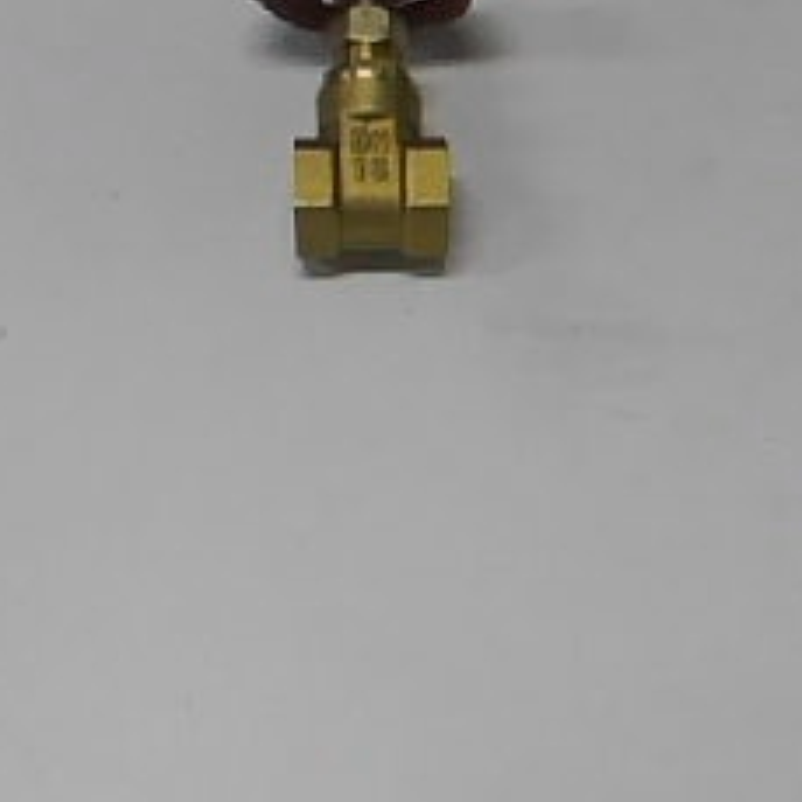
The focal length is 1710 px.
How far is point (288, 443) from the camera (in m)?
0.366
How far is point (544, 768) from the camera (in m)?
0.339
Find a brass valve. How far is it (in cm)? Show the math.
Position in the image: (369, 173)
Endpoints: (372, 1), (372, 257)
Size in pixels = 257 - 1 = 256 px
Actual size ~ 5.5 cm
Depth = focal length * actual size / size in pixels = 1710 * 5.5 / 256 = 36.7 cm
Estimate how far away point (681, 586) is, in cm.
35.5
